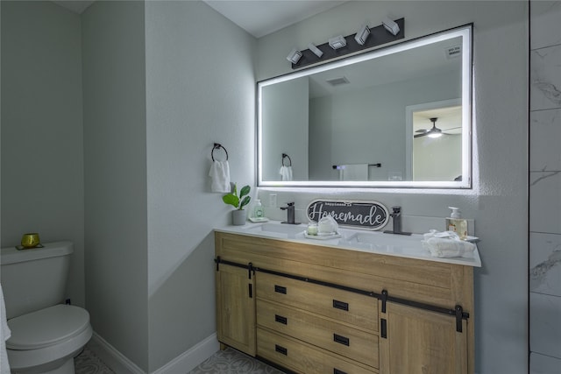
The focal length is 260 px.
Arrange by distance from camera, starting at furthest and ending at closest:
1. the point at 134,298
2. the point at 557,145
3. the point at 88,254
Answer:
the point at 88,254 > the point at 134,298 > the point at 557,145

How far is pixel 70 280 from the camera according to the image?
6.42ft

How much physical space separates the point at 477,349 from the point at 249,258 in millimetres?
1372

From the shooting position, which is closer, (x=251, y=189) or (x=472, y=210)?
(x=472, y=210)

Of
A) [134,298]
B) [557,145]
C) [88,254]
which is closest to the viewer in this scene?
[557,145]

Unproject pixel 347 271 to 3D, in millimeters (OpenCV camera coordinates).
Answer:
(347, 435, 1343)

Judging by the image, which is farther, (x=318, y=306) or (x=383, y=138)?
(x=383, y=138)

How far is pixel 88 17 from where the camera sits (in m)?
1.94

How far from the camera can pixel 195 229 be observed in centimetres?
177

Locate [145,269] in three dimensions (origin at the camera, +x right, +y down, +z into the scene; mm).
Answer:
(-796, 484, 1526)

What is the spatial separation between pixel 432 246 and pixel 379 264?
0.83ft

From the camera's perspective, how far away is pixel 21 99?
175cm

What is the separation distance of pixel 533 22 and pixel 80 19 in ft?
9.68

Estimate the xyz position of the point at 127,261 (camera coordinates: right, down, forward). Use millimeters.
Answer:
(-966, 470, 1639)

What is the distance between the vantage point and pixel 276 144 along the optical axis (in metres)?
2.27

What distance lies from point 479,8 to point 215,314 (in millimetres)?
2526

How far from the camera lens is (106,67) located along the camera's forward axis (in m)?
1.79

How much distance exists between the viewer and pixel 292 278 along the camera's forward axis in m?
1.53

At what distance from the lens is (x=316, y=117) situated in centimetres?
206

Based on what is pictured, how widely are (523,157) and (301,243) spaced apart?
4.02 feet

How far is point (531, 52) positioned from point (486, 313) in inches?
53.8

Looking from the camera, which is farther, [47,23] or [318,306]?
[47,23]

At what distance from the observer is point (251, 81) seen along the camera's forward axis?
225 centimetres
